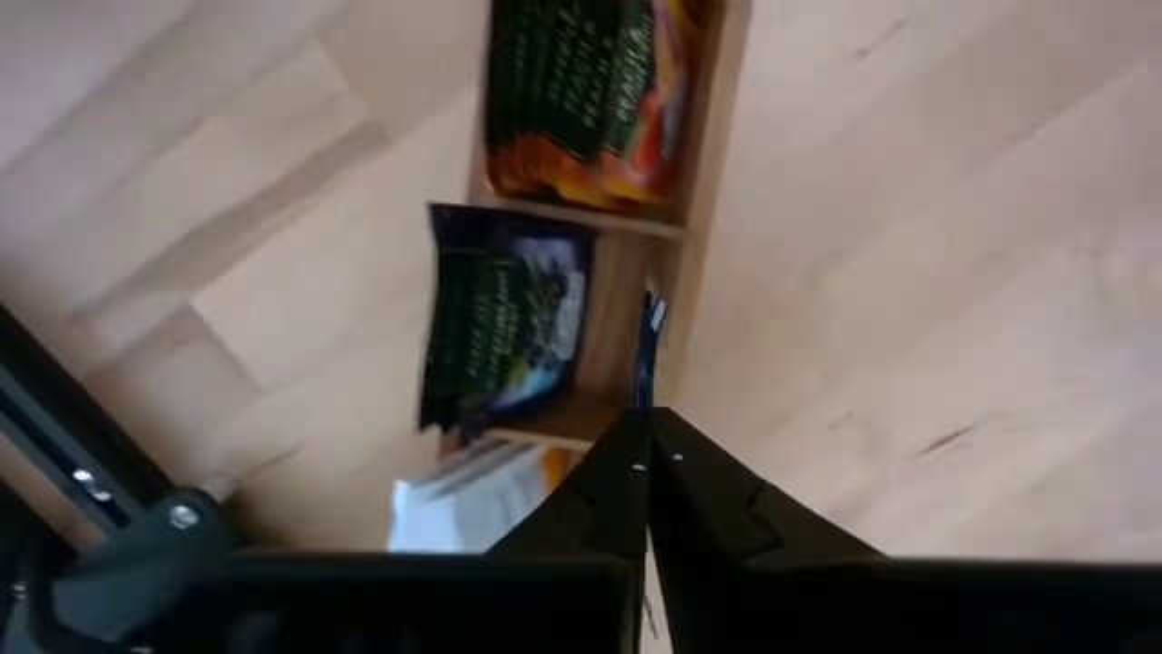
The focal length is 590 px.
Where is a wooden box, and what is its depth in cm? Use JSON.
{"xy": [630, 253], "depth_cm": 23.2}
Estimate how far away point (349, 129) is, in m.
0.224
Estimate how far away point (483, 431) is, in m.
0.192
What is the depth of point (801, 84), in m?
0.226
